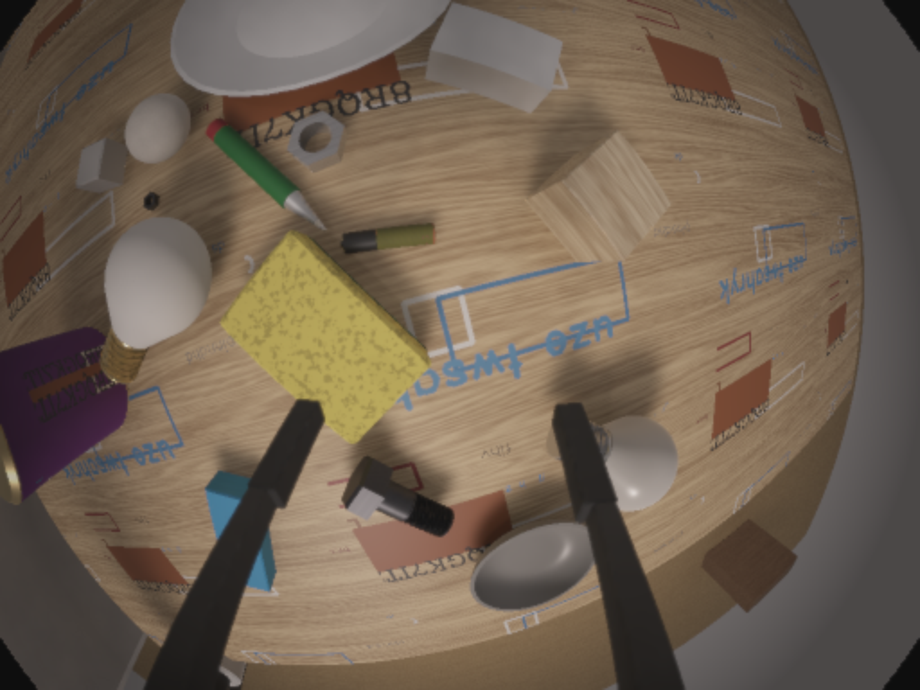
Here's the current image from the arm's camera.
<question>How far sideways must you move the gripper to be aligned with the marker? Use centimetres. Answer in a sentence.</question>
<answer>Taken left-right from the claw, the marker is located 9.0 centimeters left.</answer>
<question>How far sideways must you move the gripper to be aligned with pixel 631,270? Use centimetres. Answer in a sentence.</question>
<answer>Taken left-right from the claw, pixel 631,270 is located 10.9 centimeters right.</answer>
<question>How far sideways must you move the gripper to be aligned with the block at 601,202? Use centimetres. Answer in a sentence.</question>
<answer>Taken left-right from the claw, the block at 601,202 is located 6.6 centimeters right.</answer>
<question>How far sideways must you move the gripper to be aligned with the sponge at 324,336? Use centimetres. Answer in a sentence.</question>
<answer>Taken left-right from the claw, the sponge at 324,336 is located 5.1 centimeters left.</answer>
